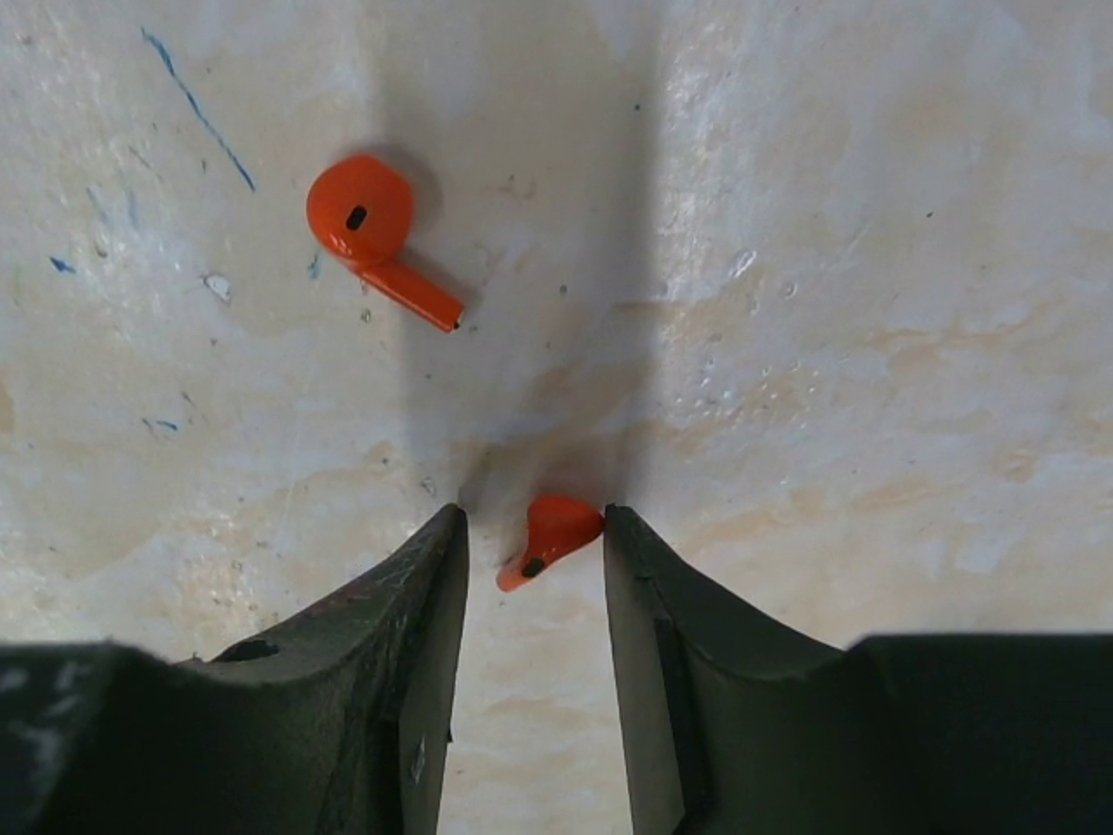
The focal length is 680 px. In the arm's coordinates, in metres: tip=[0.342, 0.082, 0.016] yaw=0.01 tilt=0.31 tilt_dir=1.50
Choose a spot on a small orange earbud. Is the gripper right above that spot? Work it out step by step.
Small orange earbud: at (562, 522)
Spot straight below the gripper: (539, 515)
Offset right in the picture ≈ 0.005 m
Offset up in the picture ≈ 0.002 m
Picture right, in the arm's axes = (cos(yaw), sin(yaw)) = (cos(0.01), sin(0.01)) = (1.000, 0.010)
Picture up, in the arm's axes = (-sin(yaw), cos(yaw)) = (-0.010, 1.000)
Move = offset right × picture right + offset up × picture up = 0.005 × (1.000, 0.010) + 0.002 × (-0.010, 1.000) = (0.005, 0.002) m
Goal = tip + move = (0.342, 0.082) + (0.005, 0.002) = (0.347, 0.084) m
Distance to move = √(0.005² + 0.002²) = 0.005 m
Lined up (within 0.02 m)? 0.005 < 0.02, so yes
